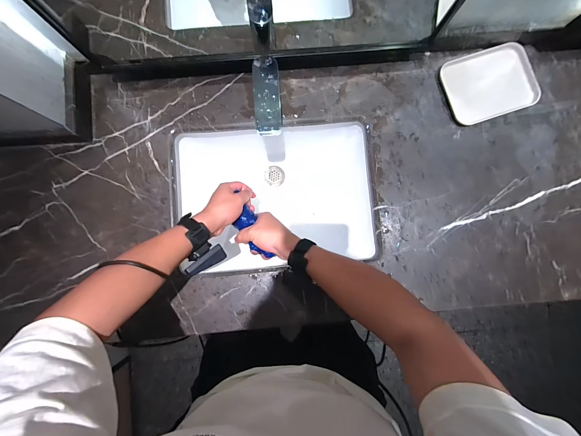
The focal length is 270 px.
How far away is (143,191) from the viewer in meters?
0.566

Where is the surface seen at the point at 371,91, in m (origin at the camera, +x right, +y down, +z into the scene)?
(0.183, -0.286, 0.600)

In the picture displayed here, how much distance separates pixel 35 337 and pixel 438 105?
778 millimetres

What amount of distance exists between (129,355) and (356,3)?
166.4 centimetres

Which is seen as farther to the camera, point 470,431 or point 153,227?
point 153,227

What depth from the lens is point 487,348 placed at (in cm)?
144.4

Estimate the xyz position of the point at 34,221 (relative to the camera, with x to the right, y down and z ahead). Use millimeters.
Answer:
(-539, 7, 561)

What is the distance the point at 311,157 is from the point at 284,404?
57.2 centimetres

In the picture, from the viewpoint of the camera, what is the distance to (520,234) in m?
0.590

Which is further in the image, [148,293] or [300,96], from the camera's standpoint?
[300,96]

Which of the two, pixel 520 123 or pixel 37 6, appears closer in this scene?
pixel 37 6

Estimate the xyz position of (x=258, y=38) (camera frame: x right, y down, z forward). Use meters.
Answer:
(-0.066, -0.366, 0.542)

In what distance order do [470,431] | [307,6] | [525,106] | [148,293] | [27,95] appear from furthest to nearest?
[307,6] > [525,106] > [27,95] > [148,293] > [470,431]

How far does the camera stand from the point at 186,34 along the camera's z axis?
0.599 meters

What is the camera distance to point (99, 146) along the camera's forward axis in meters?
0.566

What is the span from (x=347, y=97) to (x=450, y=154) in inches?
10.30

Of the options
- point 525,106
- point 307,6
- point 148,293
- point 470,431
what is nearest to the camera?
point 470,431

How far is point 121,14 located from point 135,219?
462 mm

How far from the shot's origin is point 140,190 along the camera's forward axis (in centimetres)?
56.7

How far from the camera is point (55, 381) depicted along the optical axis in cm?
24.6

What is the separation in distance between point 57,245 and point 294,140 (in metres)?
0.600

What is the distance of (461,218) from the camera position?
58.7cm

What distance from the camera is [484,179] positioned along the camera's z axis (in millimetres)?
590
